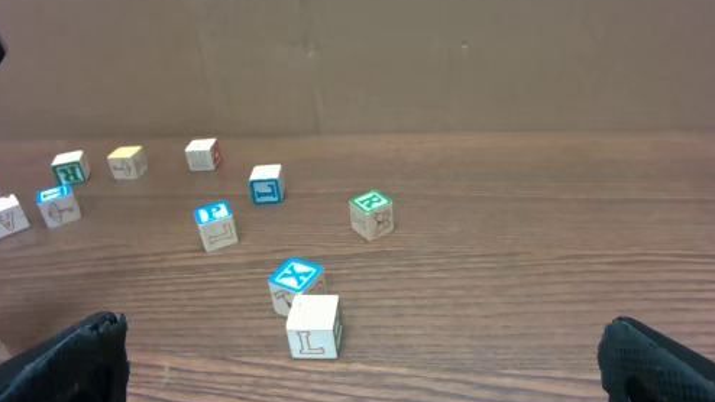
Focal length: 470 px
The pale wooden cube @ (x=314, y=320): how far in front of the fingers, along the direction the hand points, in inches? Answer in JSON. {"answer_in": 6.2}
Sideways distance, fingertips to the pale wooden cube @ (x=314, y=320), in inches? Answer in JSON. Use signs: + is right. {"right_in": -1.6}
